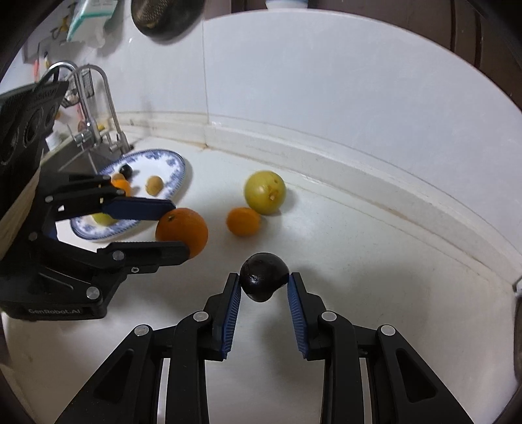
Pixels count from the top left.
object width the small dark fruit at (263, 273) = 1.1in
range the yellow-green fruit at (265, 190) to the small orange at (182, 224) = 4.0in
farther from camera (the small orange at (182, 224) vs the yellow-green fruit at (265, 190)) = the yellow-green fruit
